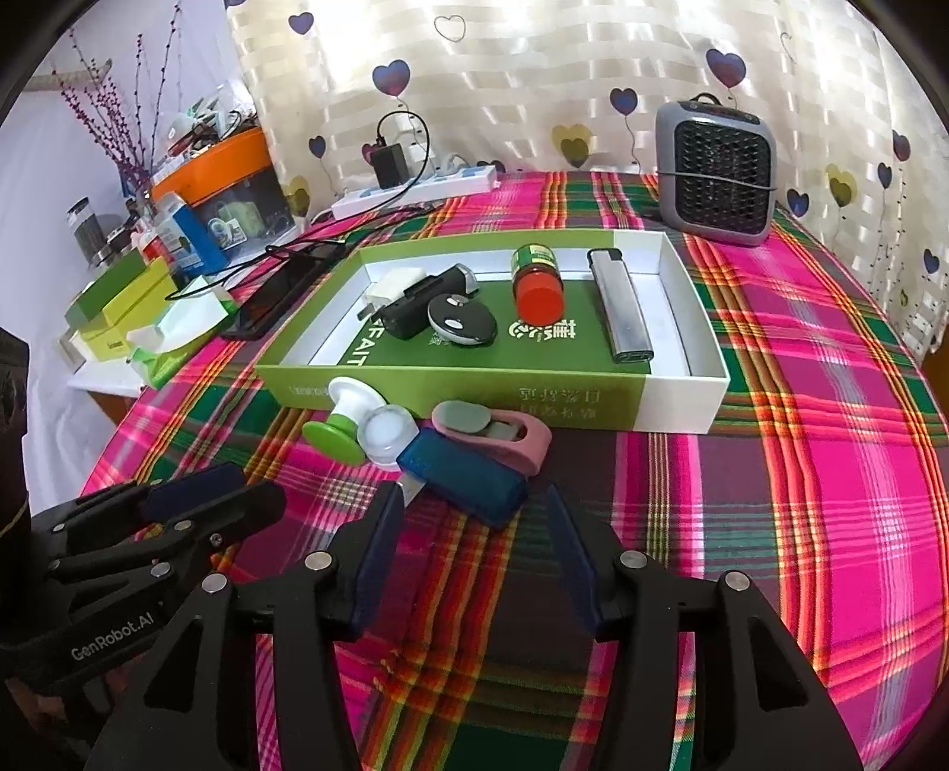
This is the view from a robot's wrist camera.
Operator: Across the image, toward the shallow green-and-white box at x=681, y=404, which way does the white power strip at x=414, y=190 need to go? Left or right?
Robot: Right
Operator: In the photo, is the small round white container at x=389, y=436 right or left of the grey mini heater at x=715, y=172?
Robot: Left
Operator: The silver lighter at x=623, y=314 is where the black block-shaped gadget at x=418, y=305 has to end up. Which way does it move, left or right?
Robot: Right
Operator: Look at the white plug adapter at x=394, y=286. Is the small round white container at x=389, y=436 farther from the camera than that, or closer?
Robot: Closer
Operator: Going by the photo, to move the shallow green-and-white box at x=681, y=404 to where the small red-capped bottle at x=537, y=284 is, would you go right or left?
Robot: Left
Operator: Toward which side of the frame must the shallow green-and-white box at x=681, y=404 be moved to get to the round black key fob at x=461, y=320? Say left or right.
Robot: Left
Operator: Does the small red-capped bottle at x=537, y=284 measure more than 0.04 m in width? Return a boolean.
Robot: False
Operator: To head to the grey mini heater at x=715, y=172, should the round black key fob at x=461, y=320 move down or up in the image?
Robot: Up
